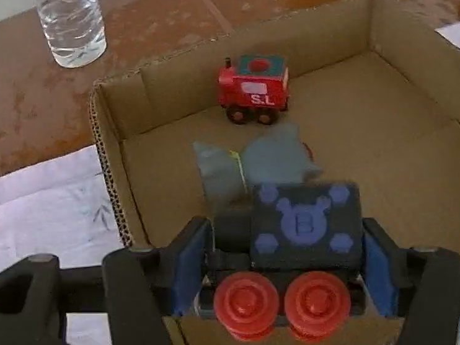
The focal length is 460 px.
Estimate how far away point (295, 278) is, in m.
0.13
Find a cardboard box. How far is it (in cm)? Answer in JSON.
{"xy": [391, 108], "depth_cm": 36.2}
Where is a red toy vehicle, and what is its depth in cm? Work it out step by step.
Position in the image: (250, 89)
Opposite edges: (218, 89), (287, 89)
Apparent span = 287 − 218 = 69 px
Physical span ≈ 5.2 cm
Depth = focal length × physical span / apparent span = 460 × 5.2 / 69 = 34.7 cm
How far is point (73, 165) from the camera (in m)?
0.34
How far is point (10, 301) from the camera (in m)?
0.08
